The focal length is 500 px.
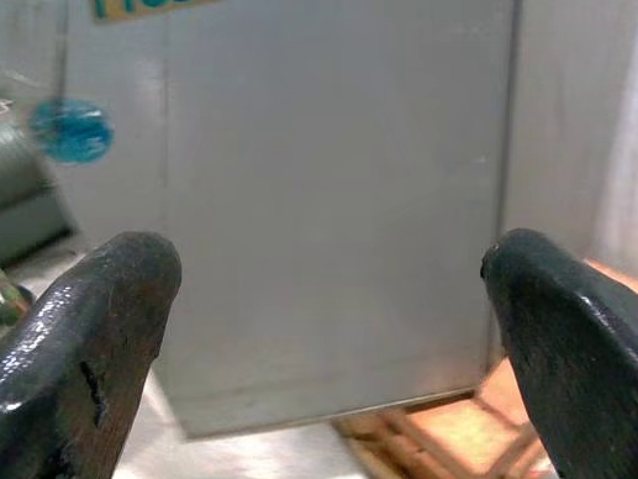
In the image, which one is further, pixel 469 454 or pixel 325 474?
pixel 325 474

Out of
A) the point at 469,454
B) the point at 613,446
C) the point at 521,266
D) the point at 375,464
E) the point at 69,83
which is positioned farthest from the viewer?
the point at 375,464

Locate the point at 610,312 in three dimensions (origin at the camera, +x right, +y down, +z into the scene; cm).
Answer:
(4.0, 1.0, 7.0)

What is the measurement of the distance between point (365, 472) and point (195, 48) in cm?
73.7

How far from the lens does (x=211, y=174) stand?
1.494 ft

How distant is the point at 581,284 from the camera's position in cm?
7.6

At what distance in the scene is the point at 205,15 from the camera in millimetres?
380

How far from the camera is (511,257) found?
0.093m

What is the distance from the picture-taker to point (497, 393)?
0.723m

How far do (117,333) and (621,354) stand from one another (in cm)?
6.8

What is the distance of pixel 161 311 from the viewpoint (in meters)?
0.092

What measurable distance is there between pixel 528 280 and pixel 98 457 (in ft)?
0.238

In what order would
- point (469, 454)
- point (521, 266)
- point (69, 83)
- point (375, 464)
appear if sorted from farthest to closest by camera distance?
point (375, 464) → point (469, 454) → point (69, 83) → point (521, 266)

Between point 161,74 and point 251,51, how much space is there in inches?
3.00

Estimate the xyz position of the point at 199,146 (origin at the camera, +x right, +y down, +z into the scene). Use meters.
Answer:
(-0.108, -0.083, 0.438)

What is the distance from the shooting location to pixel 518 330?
9.0 cm

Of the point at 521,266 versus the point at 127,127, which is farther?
the point at 127,127

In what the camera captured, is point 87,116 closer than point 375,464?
Yes

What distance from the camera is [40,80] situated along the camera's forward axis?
384mm

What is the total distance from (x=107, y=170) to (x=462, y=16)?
0.336 meters

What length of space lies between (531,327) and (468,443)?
670 mm

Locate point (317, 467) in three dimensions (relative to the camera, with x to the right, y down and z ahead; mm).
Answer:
(-3, 395, 863)

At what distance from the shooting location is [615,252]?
2.977 feet
